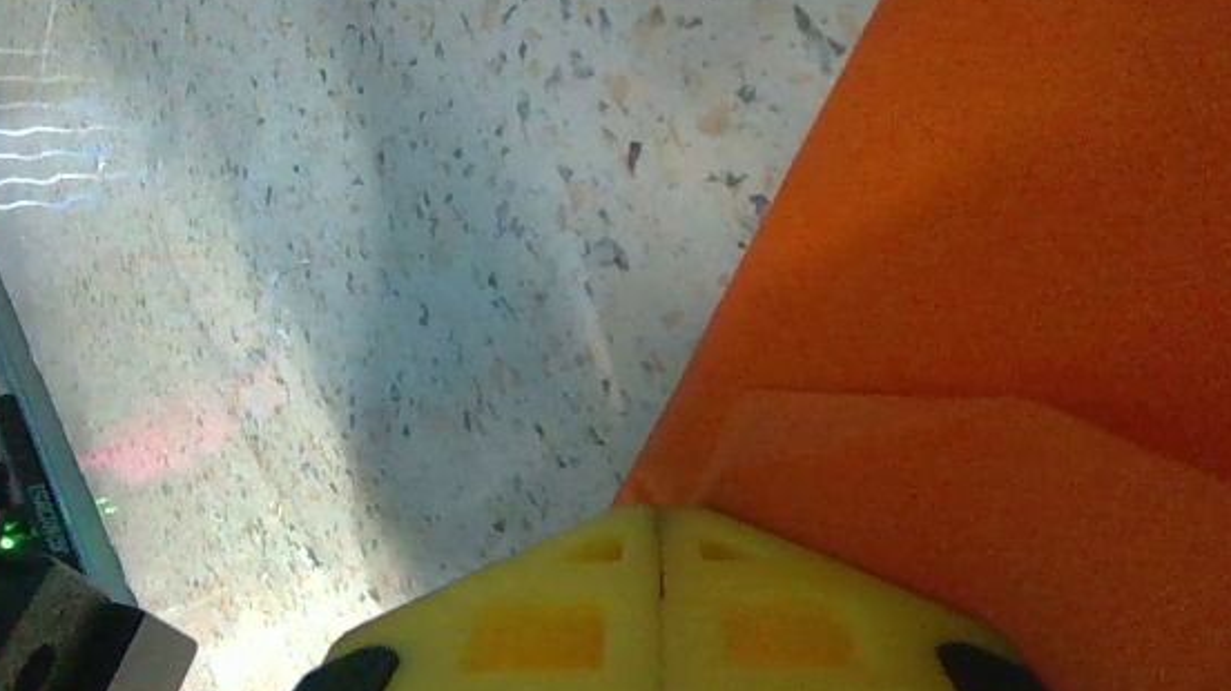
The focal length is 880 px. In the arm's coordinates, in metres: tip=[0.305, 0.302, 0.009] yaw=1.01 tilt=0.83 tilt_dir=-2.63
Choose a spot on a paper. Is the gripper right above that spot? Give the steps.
Paper: at (1096, 130)
Where the gripper would land: (665, 551)
Error right in the picture: about 0.042 m
Error up in the picture: about 0.044 m
Picture right, in the arm's axes = (cos(yaw), sin(yaw)) = (cos(1.01), sin(1.01)) = (0.532, 0.847)
Picture up, in the arm's axes = (-sin(yaw), cos(yaw)) = (-0.847, 0.532)
Move = error right * picture right + error up * picture up = 0.042 * (0.532, 0.847) + 0.044 * (-0.847, 0.532) = (-0.015, 0.059) m
Goal = tip + move = (0.305, 0.302) + (-0.015, 0.059) = (0.290, 0.361) m
Distance to move = sqrt((-0.015)^2 + 0.059^2) = 0.061 m
Lined up (within 0.02 m)? 0.061 >= 0.02, so no
